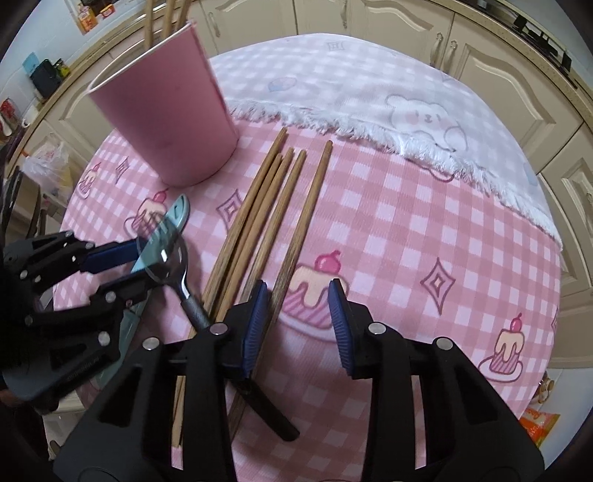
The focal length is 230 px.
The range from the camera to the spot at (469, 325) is 0.11 meters.
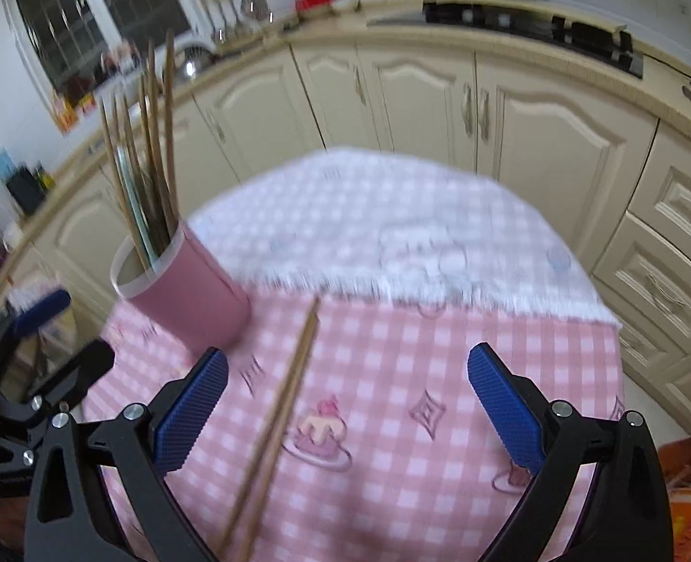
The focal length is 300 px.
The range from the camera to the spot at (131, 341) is 0.30 meters.
